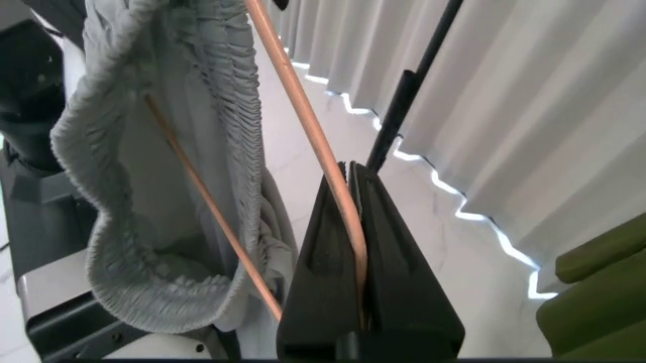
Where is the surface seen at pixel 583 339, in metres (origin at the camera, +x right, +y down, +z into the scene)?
(0.453, 0.272, 0.546)

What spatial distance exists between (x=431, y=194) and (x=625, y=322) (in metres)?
1.020

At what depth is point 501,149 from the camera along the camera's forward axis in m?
1.258

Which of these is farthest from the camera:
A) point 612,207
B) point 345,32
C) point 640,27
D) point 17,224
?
point 345,32

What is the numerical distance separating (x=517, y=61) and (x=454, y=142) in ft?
1.351

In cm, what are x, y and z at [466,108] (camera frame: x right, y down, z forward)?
(59.9, -30.1, 132.1)

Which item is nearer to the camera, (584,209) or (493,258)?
(584,209)

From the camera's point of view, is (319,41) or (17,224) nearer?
(17,224)

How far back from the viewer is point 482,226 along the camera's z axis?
55.60 inches

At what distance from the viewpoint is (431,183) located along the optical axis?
1530 millimetres

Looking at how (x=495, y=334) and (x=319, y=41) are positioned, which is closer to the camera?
(x=495, y=334)

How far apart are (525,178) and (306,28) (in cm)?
134.6

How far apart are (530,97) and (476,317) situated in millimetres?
793

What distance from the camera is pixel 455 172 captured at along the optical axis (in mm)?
1455

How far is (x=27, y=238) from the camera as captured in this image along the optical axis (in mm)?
347

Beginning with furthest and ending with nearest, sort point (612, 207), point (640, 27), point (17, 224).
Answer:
point (612, 207)
point (640, 27)
point (17, 224)

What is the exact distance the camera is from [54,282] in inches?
12.47

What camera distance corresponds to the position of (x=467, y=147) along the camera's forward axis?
136.3 cm

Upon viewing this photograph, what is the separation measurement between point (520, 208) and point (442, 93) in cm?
56.9

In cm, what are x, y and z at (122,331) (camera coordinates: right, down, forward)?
(-19.6, 14.9, 31.6)

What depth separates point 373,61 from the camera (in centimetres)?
159.0

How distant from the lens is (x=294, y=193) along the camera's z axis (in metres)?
1.353

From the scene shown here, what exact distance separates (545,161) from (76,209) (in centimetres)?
134.1
